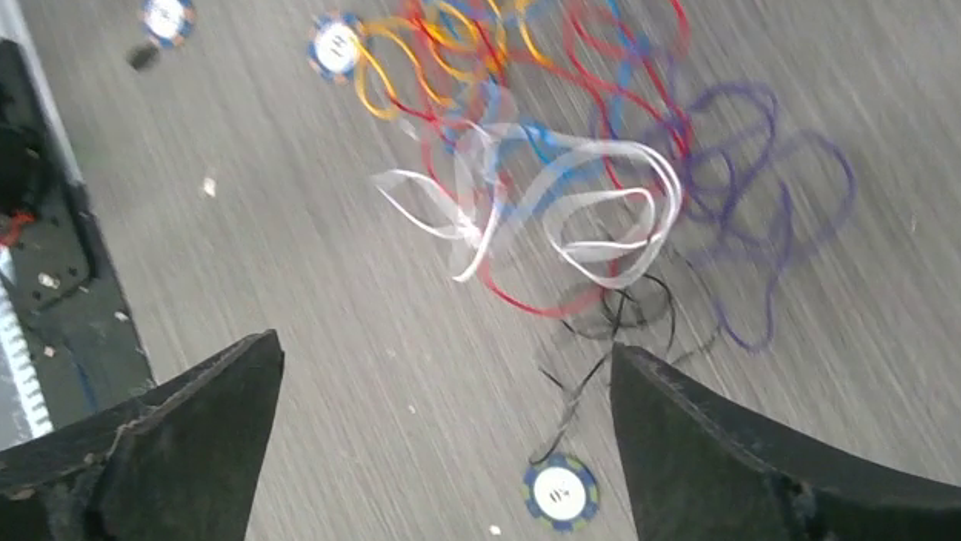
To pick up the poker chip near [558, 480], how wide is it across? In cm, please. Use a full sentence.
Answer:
Width-wise, the poker chip near [558, 480] comes in at 4.0 cm.
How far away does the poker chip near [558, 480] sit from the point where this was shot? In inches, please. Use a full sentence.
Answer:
Seen from the camera, the poker chip near [558, 480] lies at a depth of 13.8 in.
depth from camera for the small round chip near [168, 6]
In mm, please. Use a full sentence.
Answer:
The distance between the lens and the small round chip near [168, 6] is 439 mm.
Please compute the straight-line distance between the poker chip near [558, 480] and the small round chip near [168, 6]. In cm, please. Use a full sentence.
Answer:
A straight line from the poker chip near [558, 480] to the small round chip near [168, 6] would be 38.8 cm long.
